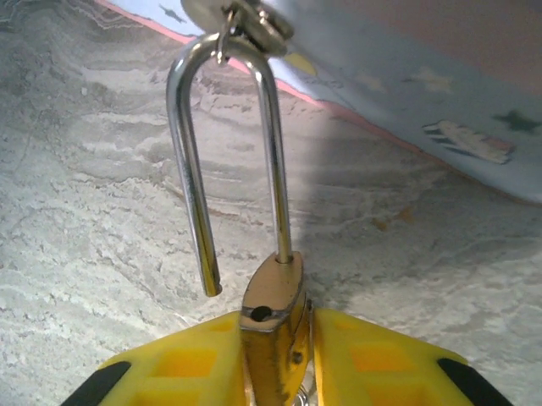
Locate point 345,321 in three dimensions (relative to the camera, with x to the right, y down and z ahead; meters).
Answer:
(0.017, 0.029, 0.080)

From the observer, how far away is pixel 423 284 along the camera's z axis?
0.094m

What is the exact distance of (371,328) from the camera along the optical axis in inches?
3.00

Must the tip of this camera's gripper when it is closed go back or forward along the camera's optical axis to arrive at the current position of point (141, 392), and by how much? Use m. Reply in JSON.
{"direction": "back", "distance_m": 0.037}

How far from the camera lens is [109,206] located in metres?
0.115

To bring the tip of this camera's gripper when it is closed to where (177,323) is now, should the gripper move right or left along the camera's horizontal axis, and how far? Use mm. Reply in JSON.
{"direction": "left", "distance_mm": 34}

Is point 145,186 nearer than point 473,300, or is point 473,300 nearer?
point 473,300

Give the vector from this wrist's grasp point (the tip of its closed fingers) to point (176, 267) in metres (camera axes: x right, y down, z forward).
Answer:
(-0.034, -0.014, 0.017)

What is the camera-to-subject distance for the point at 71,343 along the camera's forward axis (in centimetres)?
11.8

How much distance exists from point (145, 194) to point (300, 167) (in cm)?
5.3

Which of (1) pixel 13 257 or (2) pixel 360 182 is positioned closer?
(2) pixel 360 182

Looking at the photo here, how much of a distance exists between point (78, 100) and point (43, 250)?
0.056m

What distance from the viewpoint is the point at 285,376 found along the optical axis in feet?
0.263

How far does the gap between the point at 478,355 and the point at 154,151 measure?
11.6 centimetres

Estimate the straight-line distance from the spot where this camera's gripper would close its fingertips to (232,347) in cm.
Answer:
2.7

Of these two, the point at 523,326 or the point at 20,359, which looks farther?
the point at 20,359

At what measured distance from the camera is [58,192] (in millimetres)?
119

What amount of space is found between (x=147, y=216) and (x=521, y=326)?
4.56 inches

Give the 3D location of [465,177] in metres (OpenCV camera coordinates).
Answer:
(0.053, -0.007, 0.092)

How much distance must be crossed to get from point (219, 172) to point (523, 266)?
3.59 inches

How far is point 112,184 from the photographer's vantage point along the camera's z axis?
115 millimetres

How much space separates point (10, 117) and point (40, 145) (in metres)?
0.017

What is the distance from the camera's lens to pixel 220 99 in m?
0.107

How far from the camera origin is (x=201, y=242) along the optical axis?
76 mm

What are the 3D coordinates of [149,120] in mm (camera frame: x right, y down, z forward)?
(-42, -28, 112)
